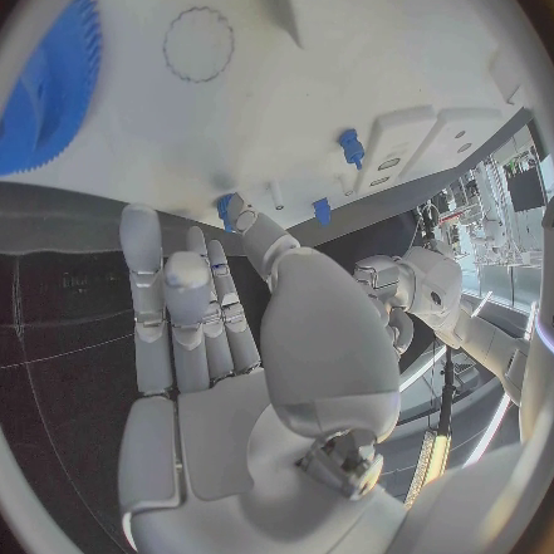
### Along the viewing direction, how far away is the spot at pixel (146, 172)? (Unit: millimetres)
69 mm.

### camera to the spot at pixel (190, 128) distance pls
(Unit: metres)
0.060 m.

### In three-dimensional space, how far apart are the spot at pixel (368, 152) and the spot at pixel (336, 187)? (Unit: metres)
0.064 m.

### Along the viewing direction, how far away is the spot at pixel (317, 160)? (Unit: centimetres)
12.1 cm.

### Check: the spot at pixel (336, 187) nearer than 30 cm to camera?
Yes.

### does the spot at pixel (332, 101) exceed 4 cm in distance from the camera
Yes.

